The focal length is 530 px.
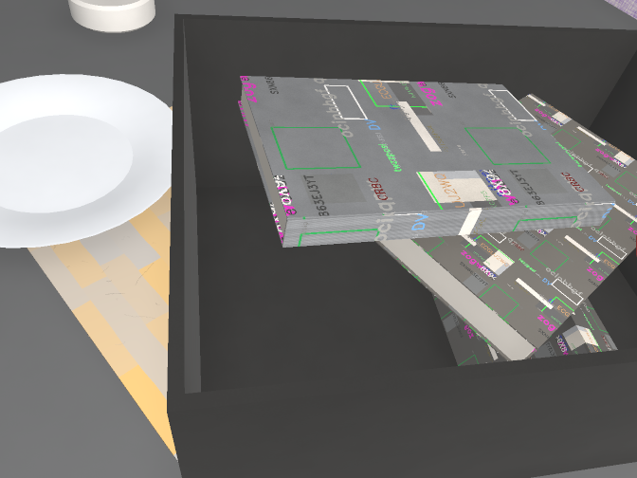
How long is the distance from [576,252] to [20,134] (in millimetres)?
508

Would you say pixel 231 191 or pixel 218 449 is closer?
pixel 218 449

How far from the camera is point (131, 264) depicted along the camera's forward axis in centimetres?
44.6

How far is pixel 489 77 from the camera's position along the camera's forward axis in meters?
0.47

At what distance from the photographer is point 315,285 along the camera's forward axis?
1.475 ft

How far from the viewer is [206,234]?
472 millimetres

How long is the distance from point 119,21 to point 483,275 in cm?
57.3

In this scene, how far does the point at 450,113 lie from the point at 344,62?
10.1 centimetres

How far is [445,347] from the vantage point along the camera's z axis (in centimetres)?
42.5

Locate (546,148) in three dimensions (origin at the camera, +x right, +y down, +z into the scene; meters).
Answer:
(0.160, -0.064, 0.376)

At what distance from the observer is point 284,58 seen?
0.42 m

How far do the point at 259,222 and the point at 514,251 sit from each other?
0.24 metres

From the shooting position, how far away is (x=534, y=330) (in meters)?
0.29

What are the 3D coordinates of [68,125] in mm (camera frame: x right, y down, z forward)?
(-254, -115, 544)

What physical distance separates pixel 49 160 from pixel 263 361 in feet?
0.96

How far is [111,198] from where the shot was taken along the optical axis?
1.579 ft

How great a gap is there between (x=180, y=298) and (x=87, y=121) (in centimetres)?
39.6

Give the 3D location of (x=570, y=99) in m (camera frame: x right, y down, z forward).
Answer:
(0.236, -0.131, 0.501)

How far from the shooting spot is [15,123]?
53.7 centimetres
